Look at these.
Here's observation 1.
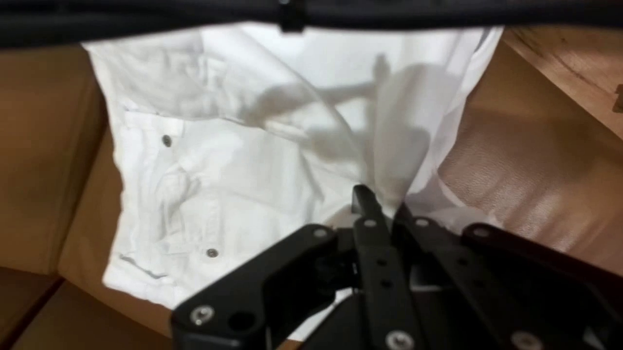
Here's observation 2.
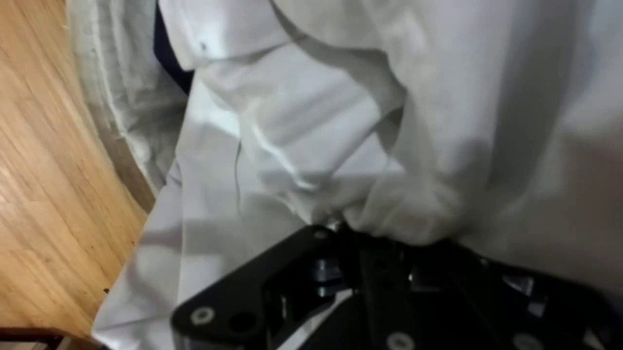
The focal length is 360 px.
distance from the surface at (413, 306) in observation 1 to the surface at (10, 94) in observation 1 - 35.0 centimetres
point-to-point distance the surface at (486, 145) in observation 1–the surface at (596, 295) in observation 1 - 22.4 centimetres
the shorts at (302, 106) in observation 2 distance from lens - 12.4 centimetres
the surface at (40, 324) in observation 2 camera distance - 183.9 centimetres
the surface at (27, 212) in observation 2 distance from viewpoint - 136.6 centimetres
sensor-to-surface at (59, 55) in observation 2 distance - 98.4 centimetres
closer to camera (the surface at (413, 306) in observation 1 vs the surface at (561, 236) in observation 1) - the surface at (413, 306) in observation 1
